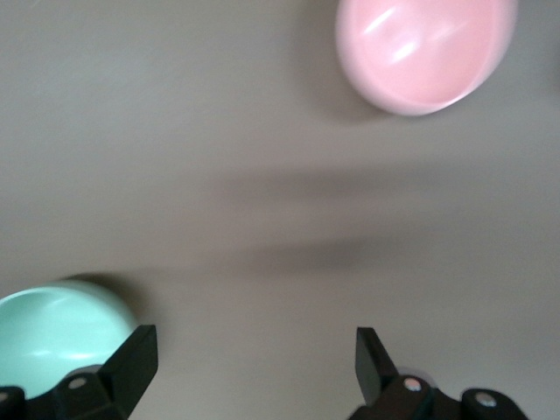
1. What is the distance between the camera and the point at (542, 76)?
34.6 centimeters
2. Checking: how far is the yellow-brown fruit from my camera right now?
not found
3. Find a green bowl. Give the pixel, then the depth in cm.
(52, 329), 34.0 centimeters
